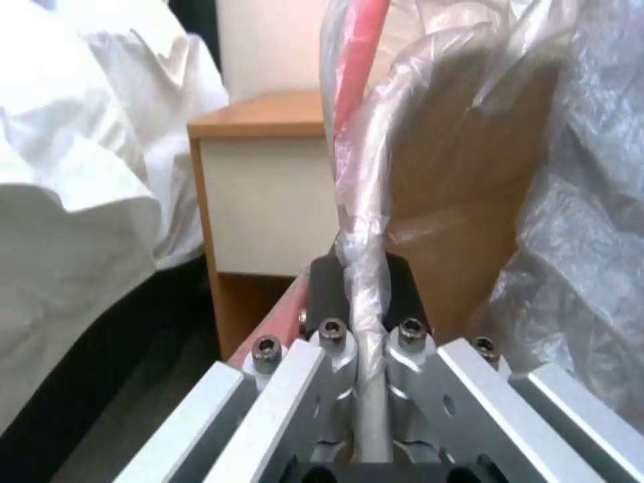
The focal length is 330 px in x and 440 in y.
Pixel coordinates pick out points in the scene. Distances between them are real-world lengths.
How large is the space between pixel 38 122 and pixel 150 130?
31.3cm

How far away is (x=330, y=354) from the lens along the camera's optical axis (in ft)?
0.33

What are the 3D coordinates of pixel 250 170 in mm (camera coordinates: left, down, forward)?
(90, -68, 420)

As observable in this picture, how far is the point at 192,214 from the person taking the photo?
534 millimetres

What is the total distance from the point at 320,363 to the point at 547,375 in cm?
5.7

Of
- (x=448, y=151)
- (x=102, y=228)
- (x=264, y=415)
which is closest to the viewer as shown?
(x=264, y=415)

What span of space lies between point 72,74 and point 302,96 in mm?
429

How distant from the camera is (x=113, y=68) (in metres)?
0.41

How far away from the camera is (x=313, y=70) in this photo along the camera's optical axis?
0.69 metres

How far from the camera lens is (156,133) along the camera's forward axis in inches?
19.29

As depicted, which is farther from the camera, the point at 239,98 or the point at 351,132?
the point at 239,98

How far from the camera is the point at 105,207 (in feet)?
0.74

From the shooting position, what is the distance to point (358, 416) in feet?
0.32

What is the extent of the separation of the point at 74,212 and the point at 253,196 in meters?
0.24

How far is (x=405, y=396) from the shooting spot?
98mm

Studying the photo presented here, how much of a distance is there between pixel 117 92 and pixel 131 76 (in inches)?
1.40

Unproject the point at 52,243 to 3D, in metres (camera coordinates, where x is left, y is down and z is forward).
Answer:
(0.212, 0.002, 0.255)

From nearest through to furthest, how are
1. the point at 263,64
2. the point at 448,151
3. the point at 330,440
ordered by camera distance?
the point at 330,440, the point at 448,151, the point at 263,64

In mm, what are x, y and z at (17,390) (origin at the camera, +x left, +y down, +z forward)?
(250, 92, 267)

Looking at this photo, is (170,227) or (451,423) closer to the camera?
(451,423)

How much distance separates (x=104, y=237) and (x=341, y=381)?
0.29m

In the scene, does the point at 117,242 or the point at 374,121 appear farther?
the point at 117,242

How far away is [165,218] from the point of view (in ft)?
1.54
